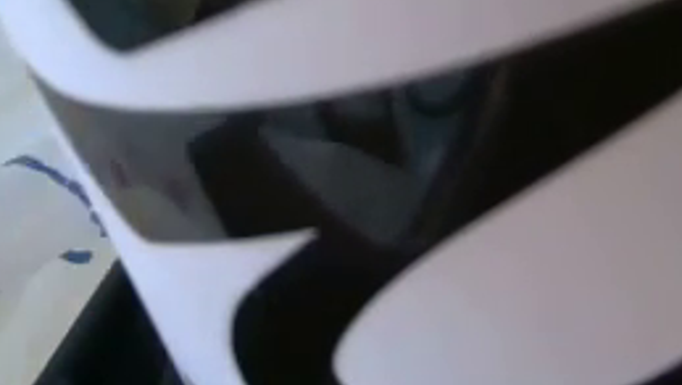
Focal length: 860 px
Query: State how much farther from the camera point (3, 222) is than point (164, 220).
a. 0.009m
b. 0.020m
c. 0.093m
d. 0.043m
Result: c
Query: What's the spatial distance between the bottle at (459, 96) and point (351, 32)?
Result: 0.006m
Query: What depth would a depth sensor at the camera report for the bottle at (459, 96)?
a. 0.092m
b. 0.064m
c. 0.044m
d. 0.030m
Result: c
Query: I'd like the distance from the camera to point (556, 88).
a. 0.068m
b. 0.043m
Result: b
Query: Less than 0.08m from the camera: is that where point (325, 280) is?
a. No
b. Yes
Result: b
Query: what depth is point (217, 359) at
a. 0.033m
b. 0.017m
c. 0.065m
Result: c
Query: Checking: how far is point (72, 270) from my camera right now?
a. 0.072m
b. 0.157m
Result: b
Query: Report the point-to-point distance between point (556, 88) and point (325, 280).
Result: 0.019m
